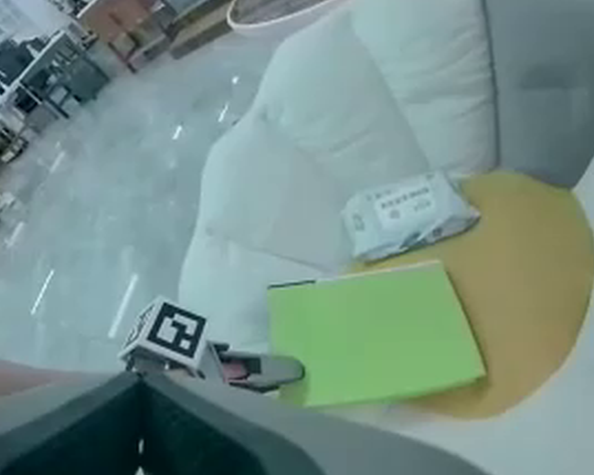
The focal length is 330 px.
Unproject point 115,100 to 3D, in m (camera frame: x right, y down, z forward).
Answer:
(-1.526, -1.248, 2.505)

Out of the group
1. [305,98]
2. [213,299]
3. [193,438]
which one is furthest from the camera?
[305,98]

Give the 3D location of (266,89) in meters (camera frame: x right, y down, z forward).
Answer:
(-0.047, -0.298, 0.656)

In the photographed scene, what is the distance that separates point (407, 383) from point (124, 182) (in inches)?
65.84

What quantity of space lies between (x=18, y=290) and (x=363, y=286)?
2040mm

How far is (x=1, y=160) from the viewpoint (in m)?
3.04

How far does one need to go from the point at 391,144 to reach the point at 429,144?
67mm

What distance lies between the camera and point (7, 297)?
5.048 ft

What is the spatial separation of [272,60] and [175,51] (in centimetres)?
210.0

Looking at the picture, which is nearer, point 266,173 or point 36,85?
point 266,173

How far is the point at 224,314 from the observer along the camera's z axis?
53.1 cm

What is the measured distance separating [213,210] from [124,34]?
9.144 ft

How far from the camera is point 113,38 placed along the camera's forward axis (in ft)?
7.79

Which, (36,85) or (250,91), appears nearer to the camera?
(250,91)

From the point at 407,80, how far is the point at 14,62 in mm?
4270

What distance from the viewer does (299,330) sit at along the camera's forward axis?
1.465 ft

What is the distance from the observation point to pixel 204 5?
2.20 m

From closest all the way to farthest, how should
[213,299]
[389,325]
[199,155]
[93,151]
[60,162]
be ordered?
[389,325], [213,299], [199,155], [93,151], [60,162]

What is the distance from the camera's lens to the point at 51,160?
252.5 centimetres

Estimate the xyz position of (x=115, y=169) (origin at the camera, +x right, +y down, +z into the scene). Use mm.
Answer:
(-1059, -417, 1769)

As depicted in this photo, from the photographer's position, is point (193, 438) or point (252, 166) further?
point (252, 166)

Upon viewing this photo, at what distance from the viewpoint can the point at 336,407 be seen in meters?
0.41

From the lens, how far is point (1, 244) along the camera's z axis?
2.05 m
